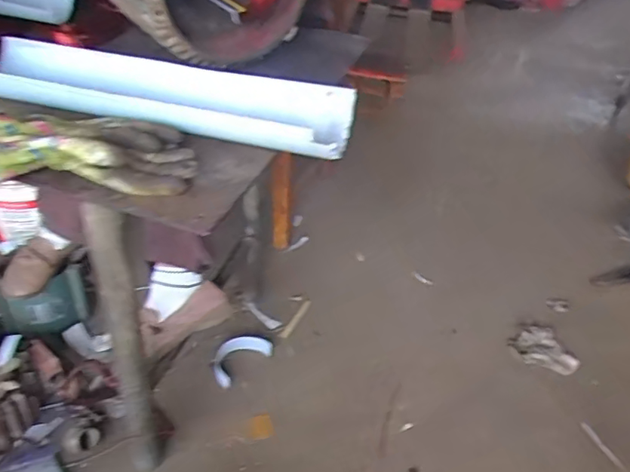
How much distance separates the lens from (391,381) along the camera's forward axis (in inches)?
48.36

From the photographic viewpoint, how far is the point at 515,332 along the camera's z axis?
131.9cm

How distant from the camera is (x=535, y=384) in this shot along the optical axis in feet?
3.98

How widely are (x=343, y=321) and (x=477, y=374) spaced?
32.6 centimetres

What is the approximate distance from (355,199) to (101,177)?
1371 millimetres

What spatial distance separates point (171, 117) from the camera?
642 millimetres

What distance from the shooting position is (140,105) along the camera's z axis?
2.090 feet

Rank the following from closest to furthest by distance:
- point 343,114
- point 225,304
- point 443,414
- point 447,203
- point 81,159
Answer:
point 81,159, point 343,114, point 225,304, point 443,414, point 447,203

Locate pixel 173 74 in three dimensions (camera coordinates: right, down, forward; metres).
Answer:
(-0.183, -0.209, 0.725)

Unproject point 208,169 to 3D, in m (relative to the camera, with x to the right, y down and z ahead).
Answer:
(-0.117, -0.073, 0.618)

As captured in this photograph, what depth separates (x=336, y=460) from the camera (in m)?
1.05

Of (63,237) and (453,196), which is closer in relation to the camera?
(63,237)

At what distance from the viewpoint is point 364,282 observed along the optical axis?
4.724 ft

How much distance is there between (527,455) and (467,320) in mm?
346

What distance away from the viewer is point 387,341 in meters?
1.31

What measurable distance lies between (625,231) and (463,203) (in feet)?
1.59

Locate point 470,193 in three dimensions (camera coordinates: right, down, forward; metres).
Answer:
(0.532, -0.146, 1.919)

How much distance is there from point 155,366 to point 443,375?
0.63 meters

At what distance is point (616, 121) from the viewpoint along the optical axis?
7.351 feet

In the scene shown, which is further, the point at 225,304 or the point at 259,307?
the point at 259,307

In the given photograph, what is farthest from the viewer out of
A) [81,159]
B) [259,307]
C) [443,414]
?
[259,307]

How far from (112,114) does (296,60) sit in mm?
311
